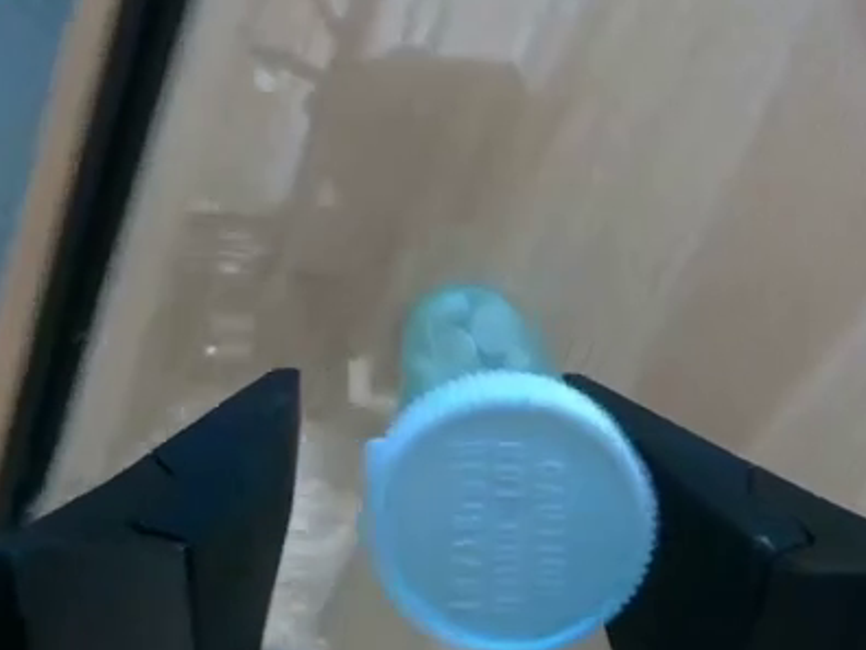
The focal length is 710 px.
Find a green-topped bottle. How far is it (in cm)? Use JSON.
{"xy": [508, 506], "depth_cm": 6.3}
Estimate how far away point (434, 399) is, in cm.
6.3
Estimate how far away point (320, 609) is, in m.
0.137
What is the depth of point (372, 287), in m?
0.122
